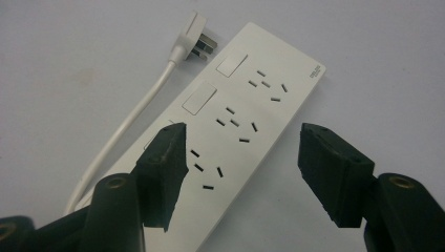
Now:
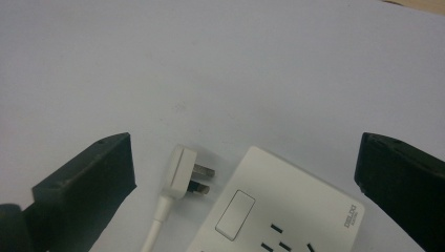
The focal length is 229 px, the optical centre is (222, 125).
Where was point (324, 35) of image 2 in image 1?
out of view
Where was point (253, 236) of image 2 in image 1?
[243, 76]
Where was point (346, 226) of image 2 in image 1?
[311, 76]
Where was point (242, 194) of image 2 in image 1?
[238, 50]
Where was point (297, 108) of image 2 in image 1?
[288, 11]
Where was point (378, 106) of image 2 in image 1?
[352, 17]
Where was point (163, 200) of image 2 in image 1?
[177, 48]
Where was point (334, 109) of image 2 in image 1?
[317, 15]
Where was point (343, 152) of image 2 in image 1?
[318, 45]
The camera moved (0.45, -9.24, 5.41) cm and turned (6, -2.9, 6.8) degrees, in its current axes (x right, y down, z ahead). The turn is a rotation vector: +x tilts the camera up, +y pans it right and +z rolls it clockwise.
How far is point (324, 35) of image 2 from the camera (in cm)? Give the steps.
In image 1: out of view, so can't triangulate
Estimated depth ≈ 24.0 cm
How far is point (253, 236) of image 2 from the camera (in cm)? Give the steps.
In image 1: (243, 76)
Lens distortion: small
Corrected for the turn = (243, 76) rotated by (-6, 2.9, -6.8) degrees = (250, 98)
Parallax in y = 98 − 236 = -138 px
Pixels from centre = 98 − 125 = -27 px
Depth = (focal length × move down − pixels from centre × move ahead) / parallax = (229 × (-9.24) − (-27) × 5.41) / (-138) = (-2115.96 − (-146.07)) / (-138) = -1969.89 / (-138) = 14.3 cm
